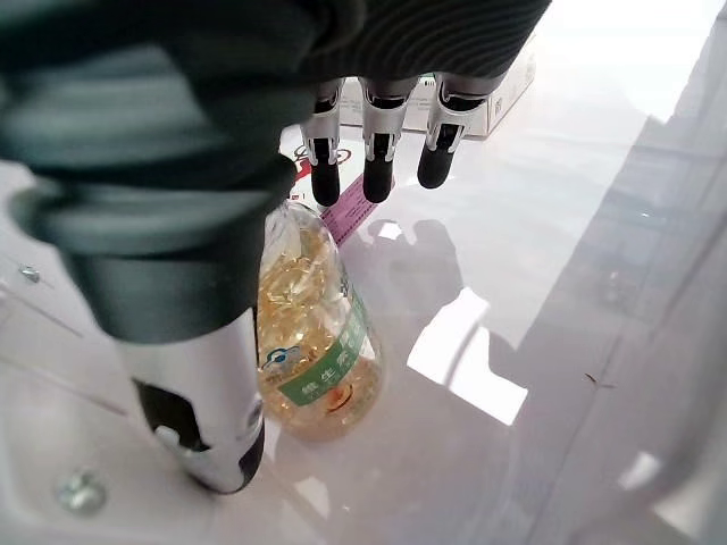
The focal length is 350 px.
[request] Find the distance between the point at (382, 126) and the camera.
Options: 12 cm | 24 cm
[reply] 12 cm
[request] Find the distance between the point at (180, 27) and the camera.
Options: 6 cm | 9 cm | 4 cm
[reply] 4 cm
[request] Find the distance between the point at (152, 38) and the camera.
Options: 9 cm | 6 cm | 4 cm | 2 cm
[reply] 4 cm
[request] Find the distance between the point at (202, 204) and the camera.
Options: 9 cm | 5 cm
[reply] 5 cm
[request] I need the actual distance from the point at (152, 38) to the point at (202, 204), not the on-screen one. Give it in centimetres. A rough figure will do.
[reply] 2 cm.
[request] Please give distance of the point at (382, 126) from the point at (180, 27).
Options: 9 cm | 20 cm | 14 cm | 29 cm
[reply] 9 cm
